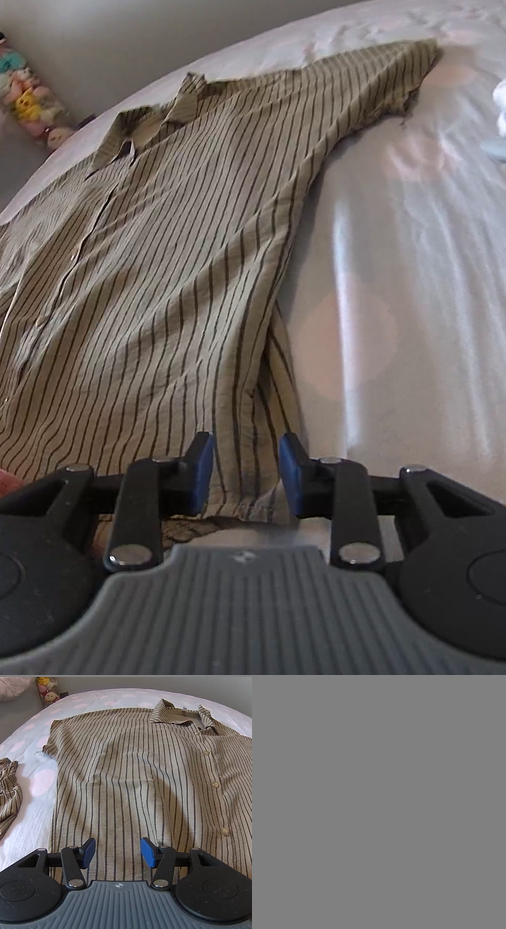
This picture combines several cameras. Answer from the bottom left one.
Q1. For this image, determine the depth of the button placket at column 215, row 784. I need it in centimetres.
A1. 23.1 centimetres

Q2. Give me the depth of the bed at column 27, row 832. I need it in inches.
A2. 7.3 inches

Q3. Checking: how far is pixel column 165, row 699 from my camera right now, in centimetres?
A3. 57.8 centimetres

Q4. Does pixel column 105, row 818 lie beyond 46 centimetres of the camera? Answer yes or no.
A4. no

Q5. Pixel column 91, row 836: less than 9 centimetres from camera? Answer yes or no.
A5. no

